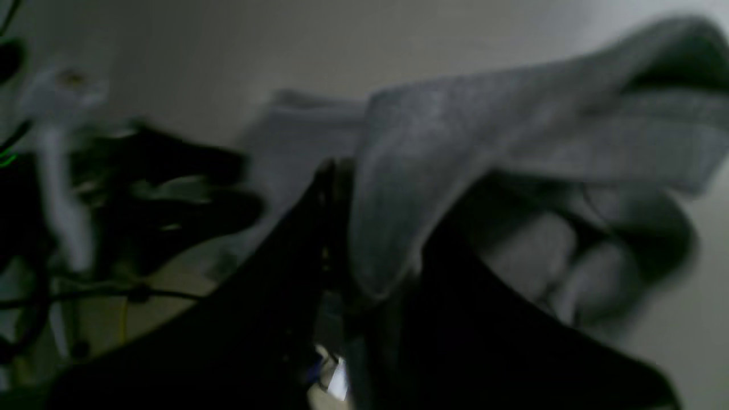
> Find the difference in distance from the camera, pixel column 258, row 89 versus pixel column 653, row 221. Give it in cm. Digits only.
10
> What is the distance between the camera and pixel column 393, row 19 (cm)? Digits only.
26
> So which is further, pixel column 97, row 345 or pixel column 490, row 16?
pixel column 97, row 345
> Is pixel column 188, row 280 more distant from the camera than 20 cm?
Yes
> Please report the distance between the lens and pixel column 346, row 25. Give it in cm. Digits only.
27
